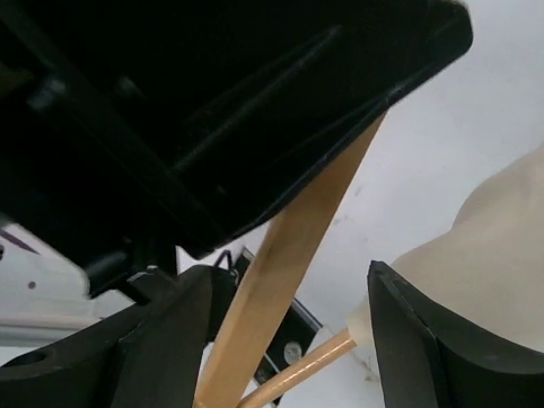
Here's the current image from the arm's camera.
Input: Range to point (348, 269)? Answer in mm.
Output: I'd estimate 520 mm.
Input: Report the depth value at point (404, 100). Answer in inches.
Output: 20.5 in from the camera.
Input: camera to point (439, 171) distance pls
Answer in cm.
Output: I'd estimate 46.2 cm.
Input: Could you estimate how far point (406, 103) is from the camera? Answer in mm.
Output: About 518 mm from the camera.
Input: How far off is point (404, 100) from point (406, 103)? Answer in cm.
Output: About 0.4 cm apart.
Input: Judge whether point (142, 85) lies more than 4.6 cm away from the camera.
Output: Yes.
